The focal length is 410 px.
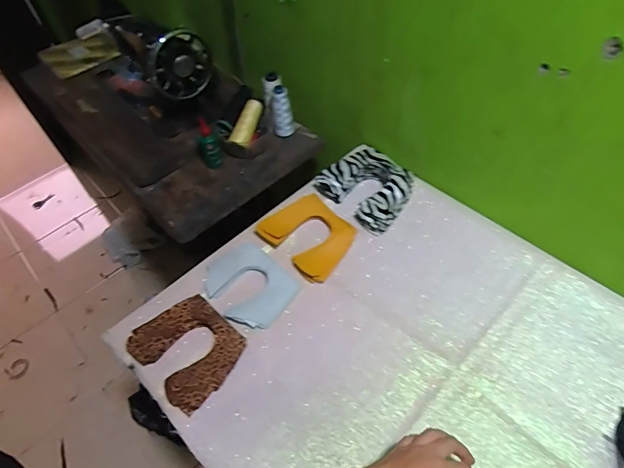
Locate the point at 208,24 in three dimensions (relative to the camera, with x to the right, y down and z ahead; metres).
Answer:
(-0.297, -0.602, 1.186)

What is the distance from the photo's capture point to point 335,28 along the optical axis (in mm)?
823

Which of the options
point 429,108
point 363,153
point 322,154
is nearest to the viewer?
point 429,108

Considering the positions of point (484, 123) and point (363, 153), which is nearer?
point (484, 123)

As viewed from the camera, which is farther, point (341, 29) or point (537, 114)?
point (341, 29)

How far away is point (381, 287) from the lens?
691mm

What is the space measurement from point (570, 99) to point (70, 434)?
1.578 meters

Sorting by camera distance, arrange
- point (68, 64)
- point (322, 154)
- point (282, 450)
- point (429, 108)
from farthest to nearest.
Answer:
point (68, 64)
point (322, 154)
point (429, 108)
point (282, 450)

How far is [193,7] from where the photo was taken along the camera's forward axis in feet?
3.785

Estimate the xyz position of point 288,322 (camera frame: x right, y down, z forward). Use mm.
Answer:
(-37, 142, 660)

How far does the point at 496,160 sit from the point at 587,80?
19.6 cm

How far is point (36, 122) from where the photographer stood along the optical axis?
70.81 inches

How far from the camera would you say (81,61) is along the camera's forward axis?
1209 mm

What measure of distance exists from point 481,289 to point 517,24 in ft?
1.270

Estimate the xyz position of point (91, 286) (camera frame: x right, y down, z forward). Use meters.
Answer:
(-0.883, 0.209, 1.654)

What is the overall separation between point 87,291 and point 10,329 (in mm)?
295

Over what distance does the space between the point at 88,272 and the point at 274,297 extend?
1320mm

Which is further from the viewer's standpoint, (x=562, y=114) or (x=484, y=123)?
(x=484, y=123)

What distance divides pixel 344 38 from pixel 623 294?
66.8 cm

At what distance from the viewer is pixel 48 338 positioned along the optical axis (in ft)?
5.299

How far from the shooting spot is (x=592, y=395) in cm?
56.1

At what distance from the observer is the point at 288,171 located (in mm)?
929

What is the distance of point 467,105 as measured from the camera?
2.202ft
